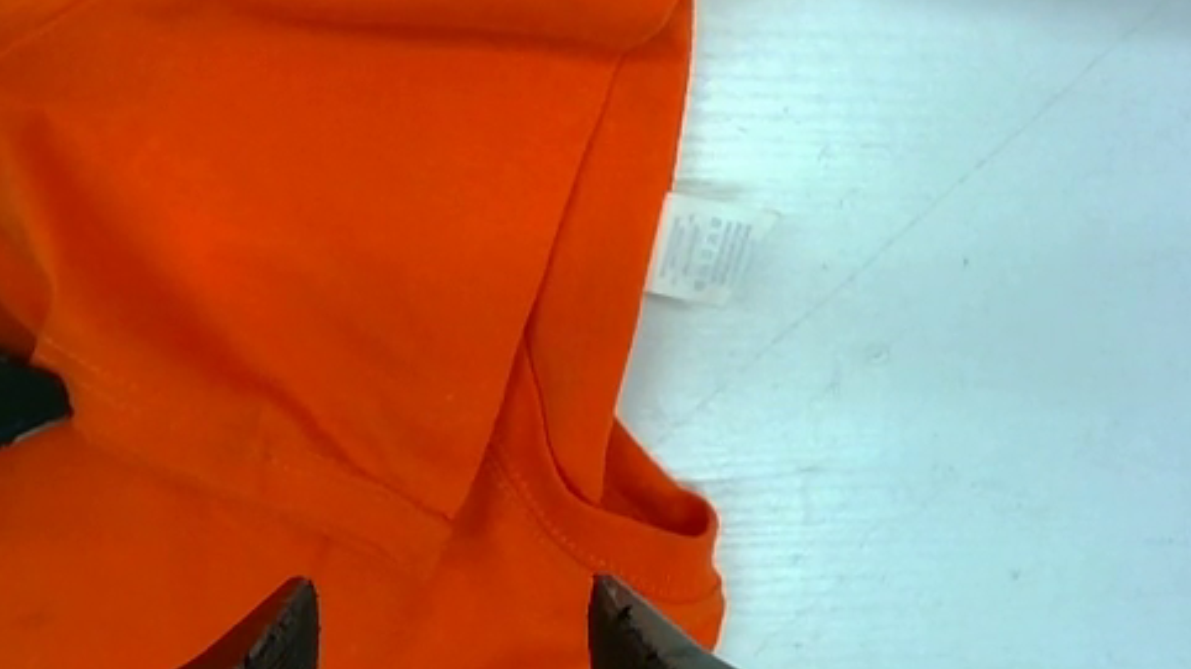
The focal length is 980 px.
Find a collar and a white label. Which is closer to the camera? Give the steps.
Collar: pixel (643, 504), depth: about 26.8 cm
White label: pixel (710, 248), depth: about 24.1 cm
Depths: 24.1 < 26.8
Closer to the camera: white label
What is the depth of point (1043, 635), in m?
0.279
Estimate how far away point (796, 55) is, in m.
0.246
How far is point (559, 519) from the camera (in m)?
0.260
